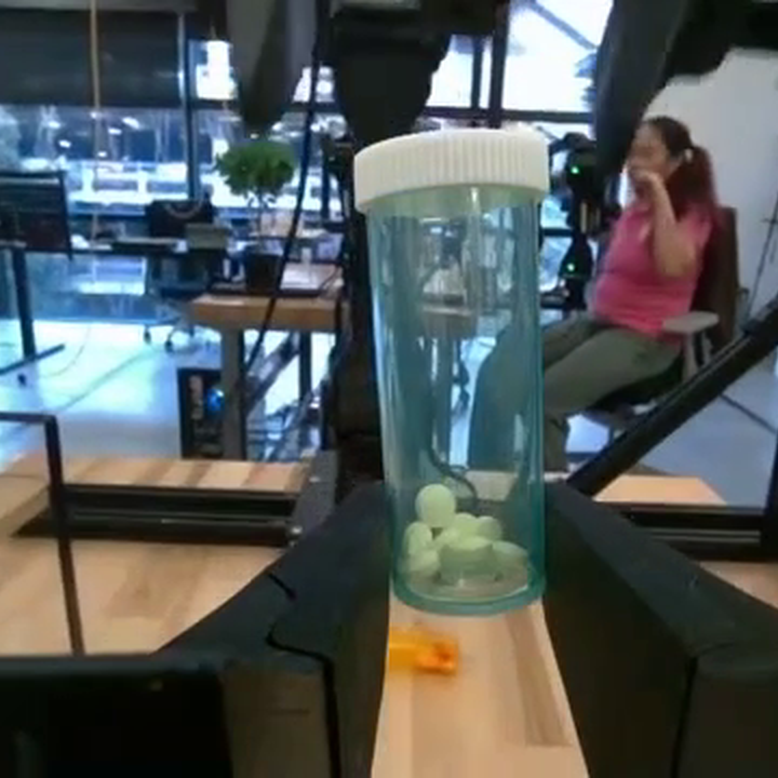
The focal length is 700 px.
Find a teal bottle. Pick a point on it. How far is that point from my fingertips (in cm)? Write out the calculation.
Where the fingertips would meet: pixel (461, 518), depth ≈ 11.0 cm
Teal bottle: pixel (450, 379), depth ≈ 9.9 cm
Ahead = object depth - fingertip depth = 9.9 - 11.0 = -1.1 cm
Right of the fingertips ≈ -0.2 cm
Down from the fingertips ≈ -2.1 cm
Total distance = √(ahead² + right² + down²) = √((-1.1)² + (-0.2)² + (-2.1)²) = 2.4 cm
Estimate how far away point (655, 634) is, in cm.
6.5
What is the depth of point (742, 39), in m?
0.165
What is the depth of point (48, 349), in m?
4.098
